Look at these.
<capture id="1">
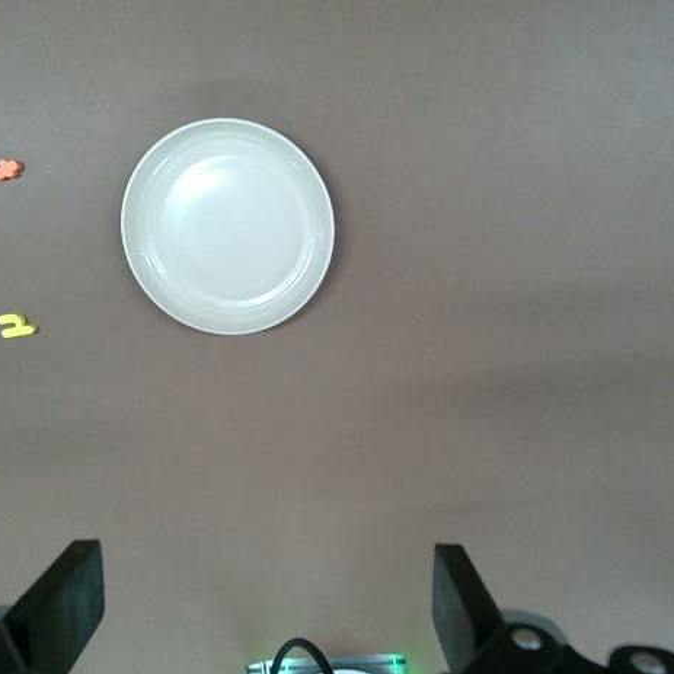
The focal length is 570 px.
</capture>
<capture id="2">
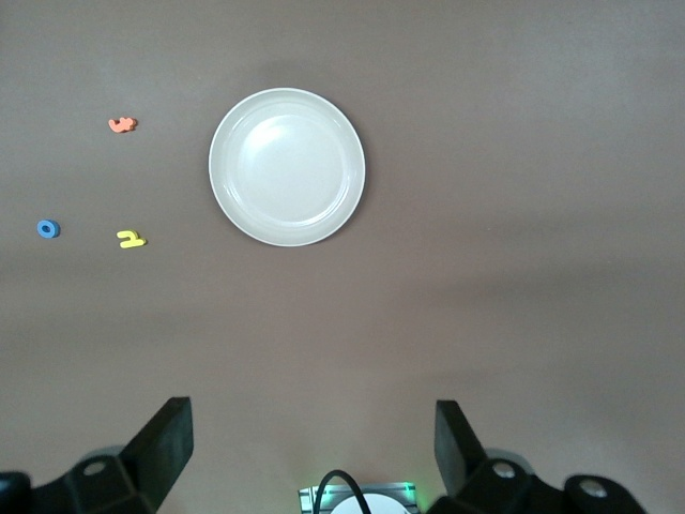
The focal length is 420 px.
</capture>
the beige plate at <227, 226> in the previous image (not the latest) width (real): 20 cm
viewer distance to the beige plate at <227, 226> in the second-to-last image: 54 cm
